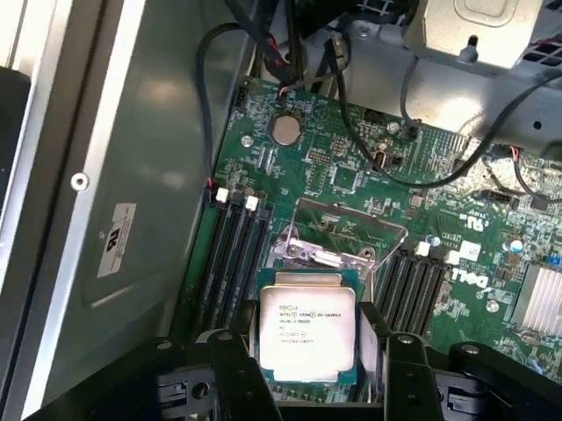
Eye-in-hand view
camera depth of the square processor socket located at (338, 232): 24 centimeters
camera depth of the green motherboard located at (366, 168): 24 centimeters
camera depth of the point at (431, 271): 24 centimeters
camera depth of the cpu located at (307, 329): 14 centimeters
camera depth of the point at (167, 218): 19 centimeters
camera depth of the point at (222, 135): 24 centimeters
